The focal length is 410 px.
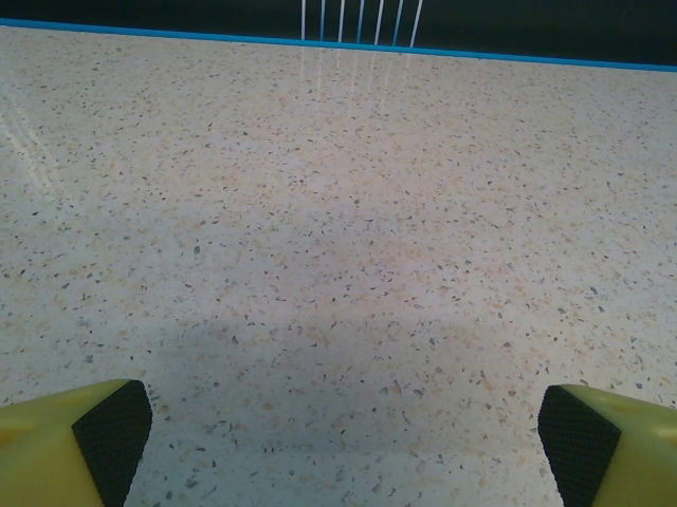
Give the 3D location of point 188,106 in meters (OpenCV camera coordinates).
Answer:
(-0.110, -0.108, 0.302)

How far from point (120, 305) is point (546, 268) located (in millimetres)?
220

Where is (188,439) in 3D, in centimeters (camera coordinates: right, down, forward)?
(-5.7, 7.1, 15.6)

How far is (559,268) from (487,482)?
4.92 inches

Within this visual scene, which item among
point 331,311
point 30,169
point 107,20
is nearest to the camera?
point 331,311

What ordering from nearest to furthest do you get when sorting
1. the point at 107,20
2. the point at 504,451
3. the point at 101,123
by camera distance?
the point at 504,451, the point at 101,123, the point at 107,20

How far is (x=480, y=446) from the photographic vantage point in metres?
0.163

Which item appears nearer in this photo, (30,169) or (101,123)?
(30,169)

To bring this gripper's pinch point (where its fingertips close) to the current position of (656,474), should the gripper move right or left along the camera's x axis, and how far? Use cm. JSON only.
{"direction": "right", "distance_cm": 4.6}

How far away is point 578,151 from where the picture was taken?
0.303 m

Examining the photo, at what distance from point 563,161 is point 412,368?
206mm

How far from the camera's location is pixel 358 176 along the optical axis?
264 millimetres

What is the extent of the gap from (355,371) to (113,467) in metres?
0.112

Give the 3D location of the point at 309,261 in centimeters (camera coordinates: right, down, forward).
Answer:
(-1.5, 0.4, 21.7)

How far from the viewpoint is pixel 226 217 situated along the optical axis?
23.3 centimetres

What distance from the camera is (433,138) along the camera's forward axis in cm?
29.8

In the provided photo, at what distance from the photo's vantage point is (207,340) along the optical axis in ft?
0.600

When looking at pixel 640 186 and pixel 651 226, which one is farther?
pixel 640 186

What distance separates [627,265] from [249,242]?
0.214 m

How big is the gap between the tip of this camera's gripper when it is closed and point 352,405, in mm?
82

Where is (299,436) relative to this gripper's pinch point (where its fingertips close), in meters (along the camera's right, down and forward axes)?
(-0.016, 0.038, 0.067)

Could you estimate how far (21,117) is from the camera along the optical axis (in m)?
0.278

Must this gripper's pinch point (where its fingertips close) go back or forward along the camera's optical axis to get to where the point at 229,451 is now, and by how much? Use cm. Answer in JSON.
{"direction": "forward", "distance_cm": 6.2}

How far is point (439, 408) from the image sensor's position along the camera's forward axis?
0.563 feet

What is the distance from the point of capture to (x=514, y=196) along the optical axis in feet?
0.864

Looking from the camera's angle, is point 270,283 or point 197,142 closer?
point 270,283

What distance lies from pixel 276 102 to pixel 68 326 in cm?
21.1
